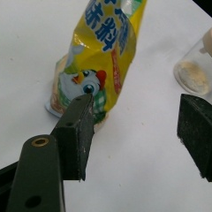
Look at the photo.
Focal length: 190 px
1. Of the spot at (150, 110) and the pouch near (101, 62), is the latter farther from the camera?
no
2. Of the spot at (211, 95) and the spot at (80, 98), is the latter farther from the camera?
no
3. Of the spot at (121, 30) and the spot at (102, 92), is the latter farther from the camera?
yes
4. From the spot at (211, 95), how far is the pouch near (101, 62)? Reply in plain English.
Measured point to point, the spot at (211, 95) and the pouch near (101, 62) are 28.1 centimeters apart.
